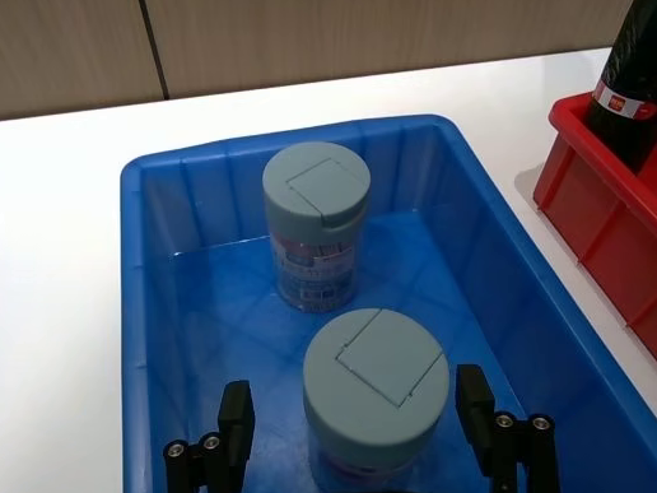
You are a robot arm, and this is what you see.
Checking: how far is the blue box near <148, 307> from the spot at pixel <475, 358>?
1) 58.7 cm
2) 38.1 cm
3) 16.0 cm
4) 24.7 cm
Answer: 3)
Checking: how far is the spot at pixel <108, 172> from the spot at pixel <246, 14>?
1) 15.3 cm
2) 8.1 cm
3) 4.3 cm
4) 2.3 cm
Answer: 1)
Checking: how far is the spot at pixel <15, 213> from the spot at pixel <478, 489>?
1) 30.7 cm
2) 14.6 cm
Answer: 1)
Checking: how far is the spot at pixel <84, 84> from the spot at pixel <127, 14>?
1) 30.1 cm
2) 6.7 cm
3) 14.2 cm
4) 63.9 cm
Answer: 2)
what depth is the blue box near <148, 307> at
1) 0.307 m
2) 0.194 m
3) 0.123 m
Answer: 2)
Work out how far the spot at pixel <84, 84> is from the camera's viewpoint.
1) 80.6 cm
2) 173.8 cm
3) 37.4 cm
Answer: 3)
